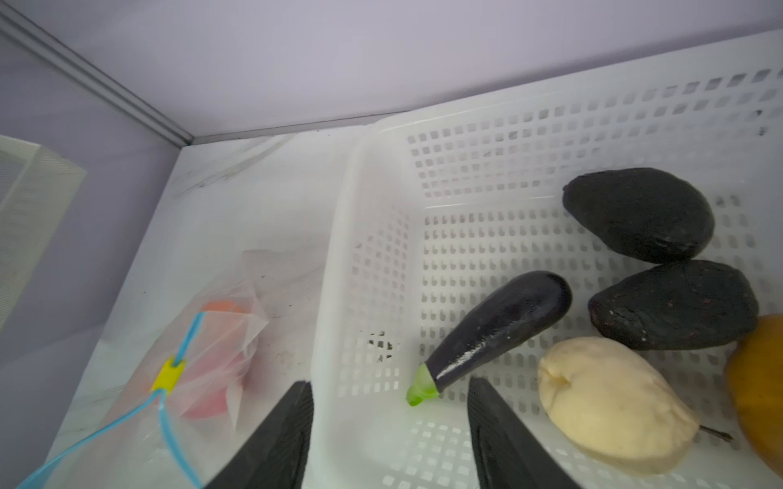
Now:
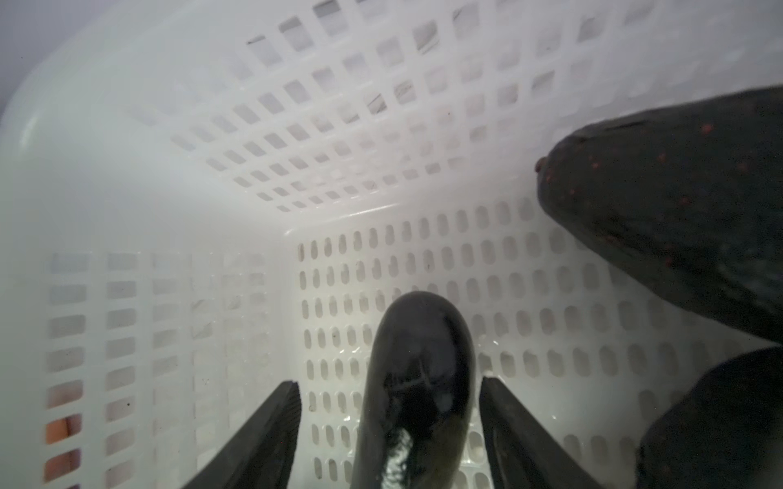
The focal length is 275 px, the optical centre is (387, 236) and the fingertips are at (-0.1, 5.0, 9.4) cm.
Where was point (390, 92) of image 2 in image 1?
[494, 150]
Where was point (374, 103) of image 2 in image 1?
[486, 153]
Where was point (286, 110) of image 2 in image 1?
[456, 148]
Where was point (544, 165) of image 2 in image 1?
[567, 186]
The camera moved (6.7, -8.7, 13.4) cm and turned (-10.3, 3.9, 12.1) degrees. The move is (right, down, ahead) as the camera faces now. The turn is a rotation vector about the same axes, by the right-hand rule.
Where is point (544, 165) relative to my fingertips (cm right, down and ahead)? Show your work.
Same point in image 1: (567, 186)
Lens distortion: small
Corrected for the turn = (567, 186) rotated by (10.3, -3.9, -12.1) degrees = (532, 100)
Parallax in y = 100 - 165 = -65 px
Pixels from centre = 100 - 236 = -136 px
Depth = (focal length * move down - pixels from centre * move ahead) / parallax = (275 * (-8.7) - (-136) * 13.4) / (-65) = (-2392.5 - (-1822.4)) / (-65) = -570.1 / (-65) = 8.8 cm
Right of the camera ≈ 5.0 cm
Down from the camera ≈ -2.1 cm
Offset = (right, down, depth) - fingertips = (5.0, -2.1, 8.8) - (-0.1, 5.0, 9.4) = (5.1, -7.1, -0.6) cm
If I closed now, would that point be between the fingertips? no
